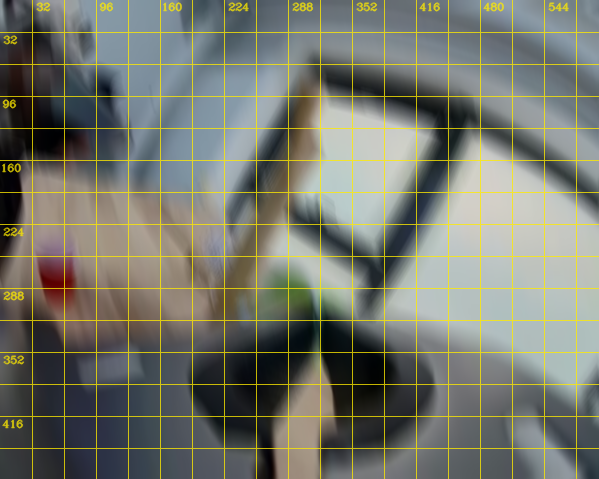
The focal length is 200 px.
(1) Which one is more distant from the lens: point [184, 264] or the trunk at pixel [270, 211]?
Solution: It would be point [184, 264].
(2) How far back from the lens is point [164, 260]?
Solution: I'd estimate 44.1 centimeters.
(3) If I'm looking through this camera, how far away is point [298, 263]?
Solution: Its depth is about 108.5 centimeters.
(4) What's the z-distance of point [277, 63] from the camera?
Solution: Its depth is about 77.0 centimeters.
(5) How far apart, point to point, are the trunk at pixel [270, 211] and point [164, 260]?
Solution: My estimate is 45.4 centimeters.
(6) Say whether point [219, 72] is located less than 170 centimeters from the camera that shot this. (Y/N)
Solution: Y
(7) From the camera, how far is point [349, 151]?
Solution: I'd say 96.2 centimeters.
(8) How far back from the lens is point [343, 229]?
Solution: Its depth is about 99.5 centimeters.
